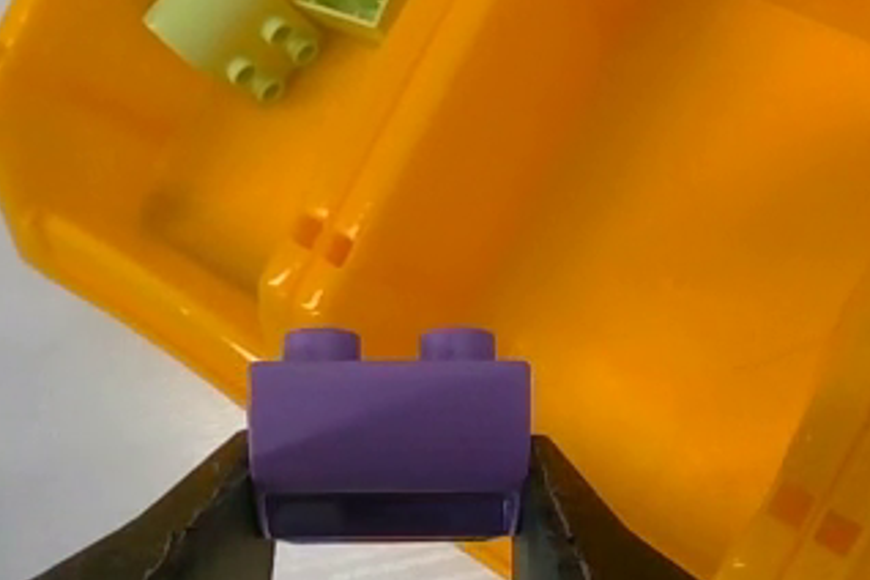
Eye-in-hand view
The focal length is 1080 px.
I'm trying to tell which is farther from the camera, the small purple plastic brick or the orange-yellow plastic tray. orange-yellow plastic tray
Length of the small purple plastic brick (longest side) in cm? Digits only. 3.2
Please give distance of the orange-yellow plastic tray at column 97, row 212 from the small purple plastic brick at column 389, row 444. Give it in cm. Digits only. 24.1
